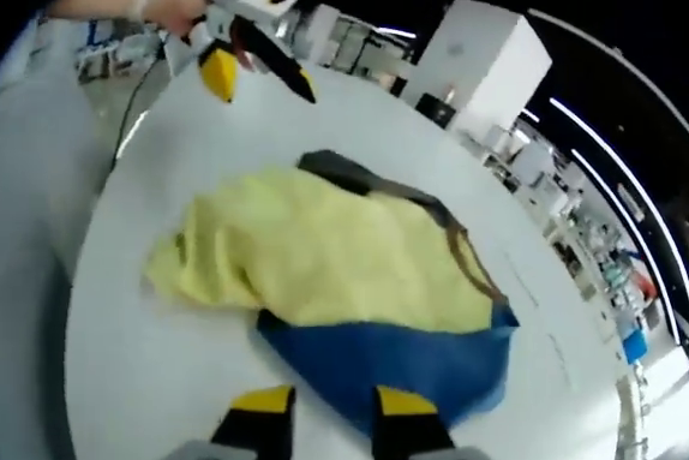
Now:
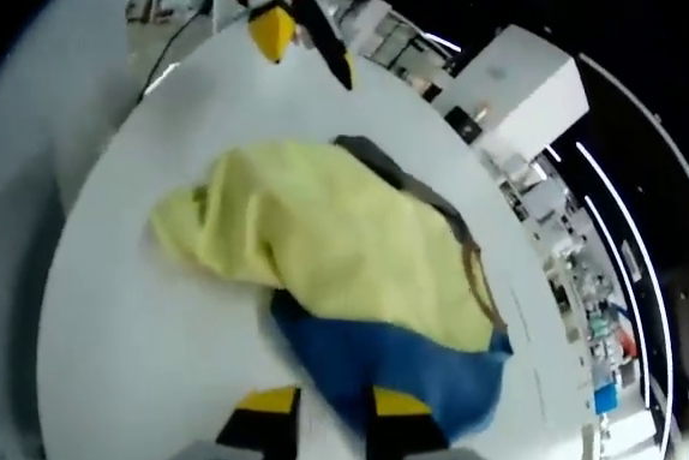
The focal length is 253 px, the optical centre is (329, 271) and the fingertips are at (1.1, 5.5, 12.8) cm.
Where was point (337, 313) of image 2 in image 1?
[316, 320]
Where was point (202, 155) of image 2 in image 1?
[178, 201]
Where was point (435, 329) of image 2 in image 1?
[424, 317]
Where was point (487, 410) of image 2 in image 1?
[495, 386]
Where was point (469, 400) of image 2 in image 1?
[473, 380]
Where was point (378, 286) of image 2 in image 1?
[351, 289]
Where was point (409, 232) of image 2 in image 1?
[384, 230]
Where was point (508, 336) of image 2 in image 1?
[511, 308]
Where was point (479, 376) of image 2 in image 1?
[482, 354]
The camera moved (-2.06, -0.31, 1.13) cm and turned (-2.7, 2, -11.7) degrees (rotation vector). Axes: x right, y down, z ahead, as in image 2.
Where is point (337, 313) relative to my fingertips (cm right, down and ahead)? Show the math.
Match in image 1: (316, 320)
Lens distortion: small
With the camera's turn undone = (316, 320) rotated by (2.7, -2, 11.7) degrees = (299, 303)
Shift in x = 299 − 337 = -38 px
Pixels from centre = 299 − 329 = -30 px
Depth = (focal length × move right − pixels from centre × move ahead) ÷ shift = (253 × (-2.06) − (-30) × 1.13) ÷ (-38) = (-521.18 − (-33.9)) ÷ (-38) = -487.28 ÷ (-38) = 12.8 cm
Right of the camera = (x − centre x) × depth ÷ focal length = (337 − 329) × 12.8 ÷ 253 = 0.4 cm
Down from the camera = (y − centre y) × depth ÷ focal length = (313 − 271) × 12.8 ÷ 253 = 2.1 cm
From the fingertips = (right, down, depth) − fingertips = (0.4, 2.1, 12.8) − (1.1, 5.5, 12.8) = (-0.7, -3.4, 0.0) cm
Between the fingers? no
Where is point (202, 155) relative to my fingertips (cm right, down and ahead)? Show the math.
Match in image 1: (178, 201)
Lens distortion: too large to triangulate
Estimated depth ≈ 16.4 cm
Right of the camera ≈ -9.9 cm
Down from the camera ≈ -9.1 cm
From the fingertips = (right, down, depth) − fingertips = (-9.9, -9.1, 16.4) − (1.1, 5.5, 12.8) = (-11.0, -14.6, 3.6) cm
Between the fingers? no
